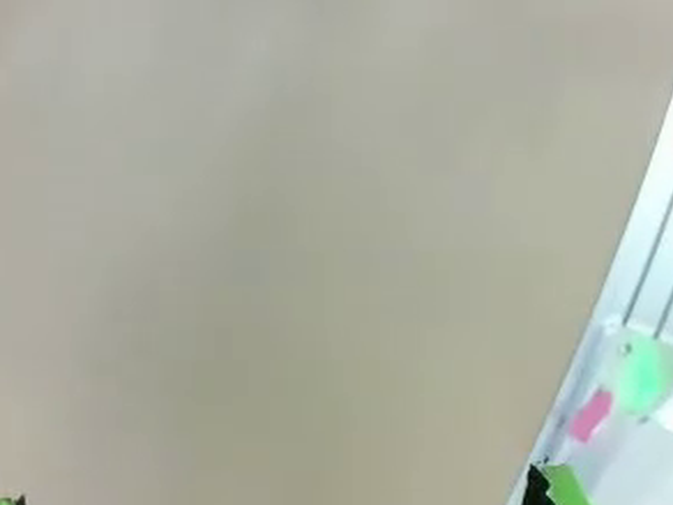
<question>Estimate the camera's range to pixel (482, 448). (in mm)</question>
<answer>437 mm.</answer>
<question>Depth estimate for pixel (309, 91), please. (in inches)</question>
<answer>15.3 in.</answer>
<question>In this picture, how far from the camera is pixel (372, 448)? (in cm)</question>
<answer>42.9 cm.</answer>
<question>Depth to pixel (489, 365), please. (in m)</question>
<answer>0.428 m.</answer>
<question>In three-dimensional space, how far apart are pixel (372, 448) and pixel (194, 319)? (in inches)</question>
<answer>4.5 in.</answer>
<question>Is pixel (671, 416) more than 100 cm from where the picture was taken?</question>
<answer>No.</answer>
